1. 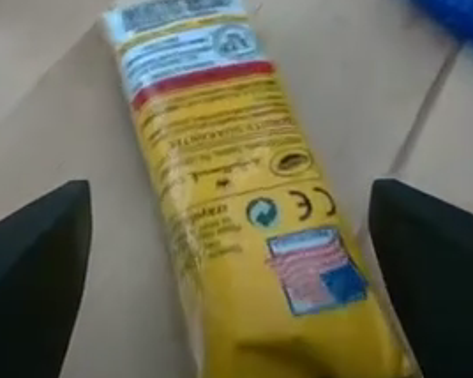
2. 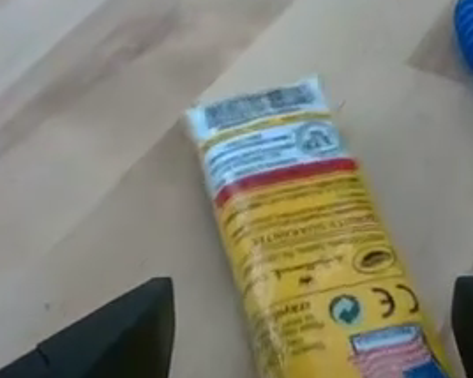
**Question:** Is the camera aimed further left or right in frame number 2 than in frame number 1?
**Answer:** left

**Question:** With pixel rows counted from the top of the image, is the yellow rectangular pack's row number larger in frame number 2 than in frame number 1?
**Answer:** yes

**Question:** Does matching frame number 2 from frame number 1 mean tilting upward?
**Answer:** yes

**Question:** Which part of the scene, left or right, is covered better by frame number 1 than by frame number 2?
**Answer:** right

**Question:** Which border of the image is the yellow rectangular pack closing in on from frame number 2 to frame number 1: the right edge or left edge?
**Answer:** left edge

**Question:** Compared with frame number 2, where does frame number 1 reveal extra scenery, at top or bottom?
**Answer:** bottom

